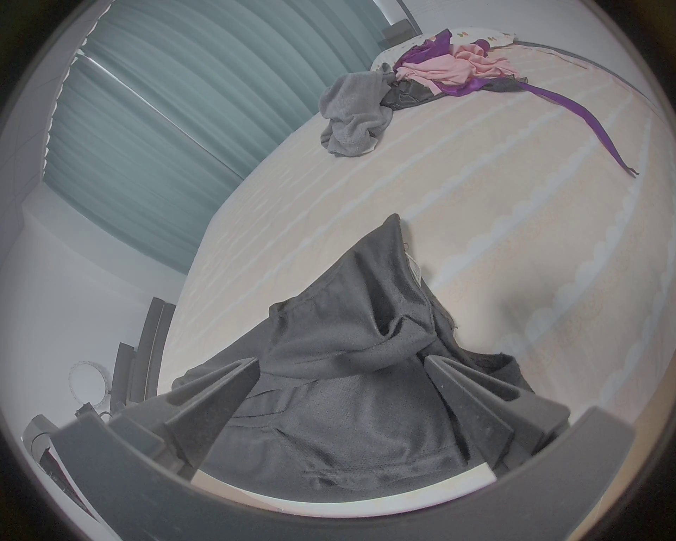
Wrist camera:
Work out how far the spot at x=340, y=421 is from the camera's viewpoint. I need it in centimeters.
~11.7 centimeters
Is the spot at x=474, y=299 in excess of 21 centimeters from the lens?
No
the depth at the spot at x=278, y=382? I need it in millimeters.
~171 millimeters
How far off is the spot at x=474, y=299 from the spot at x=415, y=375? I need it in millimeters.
~70 millimeters
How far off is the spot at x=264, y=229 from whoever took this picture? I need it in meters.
~0.392 meters
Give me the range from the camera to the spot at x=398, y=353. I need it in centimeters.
~11.3 centimeters
